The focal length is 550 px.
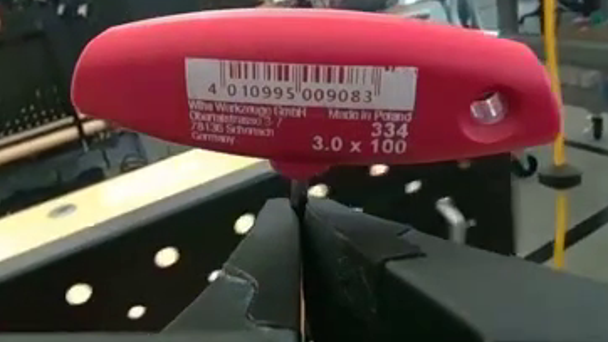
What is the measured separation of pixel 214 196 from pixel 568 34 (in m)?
2.623

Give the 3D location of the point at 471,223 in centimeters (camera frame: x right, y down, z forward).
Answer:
(6.5, 2.0, 22.1)

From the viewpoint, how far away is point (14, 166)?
206.2 cm

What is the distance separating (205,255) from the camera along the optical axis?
16.2 centimetres

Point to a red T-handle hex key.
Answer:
(316, 84)

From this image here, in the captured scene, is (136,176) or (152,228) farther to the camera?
(136,176)

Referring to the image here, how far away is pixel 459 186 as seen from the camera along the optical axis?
213mm

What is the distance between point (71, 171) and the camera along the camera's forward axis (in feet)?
7.144

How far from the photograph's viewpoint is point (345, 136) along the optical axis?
0.093m

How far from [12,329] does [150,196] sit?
118.9cm

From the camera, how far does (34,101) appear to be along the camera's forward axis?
1.950 m

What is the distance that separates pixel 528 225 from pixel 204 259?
2.433m

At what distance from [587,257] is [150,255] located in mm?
2285

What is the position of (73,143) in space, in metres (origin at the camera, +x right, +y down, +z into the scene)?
(-0.903, -0.107, 2.050)

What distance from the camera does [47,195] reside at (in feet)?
7.095

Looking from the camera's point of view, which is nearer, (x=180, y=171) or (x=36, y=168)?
(x=180, y=171)

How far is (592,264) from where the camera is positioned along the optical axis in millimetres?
2104

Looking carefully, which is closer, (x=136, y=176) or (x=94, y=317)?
(x=94, y=317)
